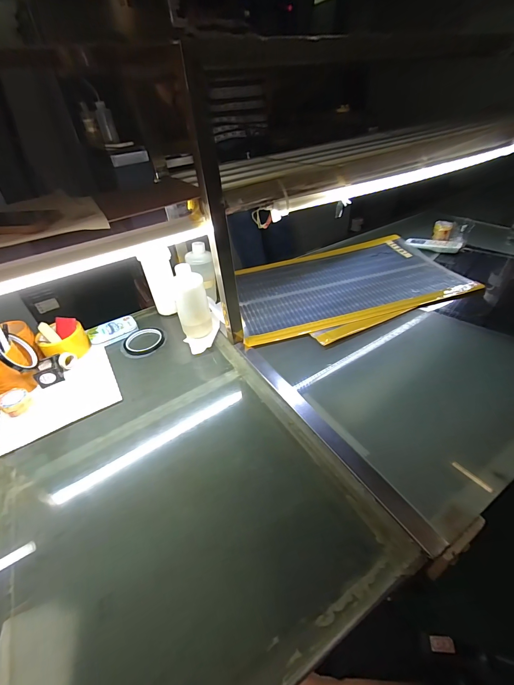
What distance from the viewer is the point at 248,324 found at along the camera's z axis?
757 mm

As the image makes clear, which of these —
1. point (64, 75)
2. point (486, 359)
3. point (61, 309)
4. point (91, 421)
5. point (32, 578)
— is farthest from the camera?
point (64, 75)

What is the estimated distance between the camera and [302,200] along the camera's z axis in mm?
594

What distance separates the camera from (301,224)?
7.156 feet

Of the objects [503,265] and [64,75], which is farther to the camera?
[64,75]

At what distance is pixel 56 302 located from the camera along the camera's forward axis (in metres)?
1.566

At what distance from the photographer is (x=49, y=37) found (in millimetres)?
1595

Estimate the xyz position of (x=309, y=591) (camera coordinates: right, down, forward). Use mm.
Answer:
(61, 287, 351)

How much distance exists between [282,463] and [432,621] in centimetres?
26.3

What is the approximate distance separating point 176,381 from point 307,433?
0.288m

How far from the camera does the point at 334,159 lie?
0.719m

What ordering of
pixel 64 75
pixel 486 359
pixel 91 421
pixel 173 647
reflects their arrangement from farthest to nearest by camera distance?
1. pixel 64 75
2. pixel 486 359
3. pixel 91 421
4. pixel 173 647

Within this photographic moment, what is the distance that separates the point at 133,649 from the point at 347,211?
8.632 feet

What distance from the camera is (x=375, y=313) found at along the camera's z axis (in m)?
0.750

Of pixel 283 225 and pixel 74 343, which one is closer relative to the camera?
pixel 74 343

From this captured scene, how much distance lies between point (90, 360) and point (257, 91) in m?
1.419

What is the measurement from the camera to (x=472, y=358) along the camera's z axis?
0.716 m

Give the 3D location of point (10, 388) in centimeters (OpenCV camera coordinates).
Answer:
(-49.2, 9.1, 60.7)

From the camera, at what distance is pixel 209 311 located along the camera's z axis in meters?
0.729

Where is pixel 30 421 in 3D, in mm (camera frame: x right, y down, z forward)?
(-434, 152, 581)

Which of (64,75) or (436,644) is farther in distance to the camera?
(64,75)

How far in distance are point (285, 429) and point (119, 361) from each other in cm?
40.5

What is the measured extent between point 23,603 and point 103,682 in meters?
0.140
